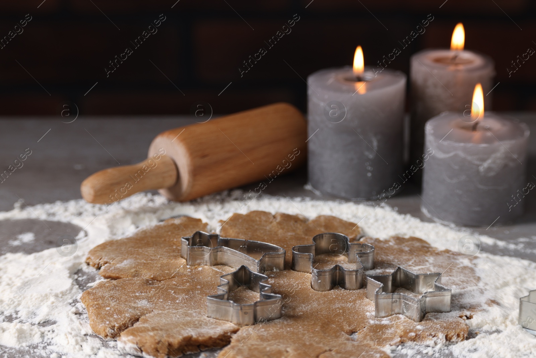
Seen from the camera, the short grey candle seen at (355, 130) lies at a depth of 0.692 m.
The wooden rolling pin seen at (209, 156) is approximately 0.052 m in width.
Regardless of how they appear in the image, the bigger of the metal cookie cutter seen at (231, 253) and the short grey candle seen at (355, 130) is the short grey candle.
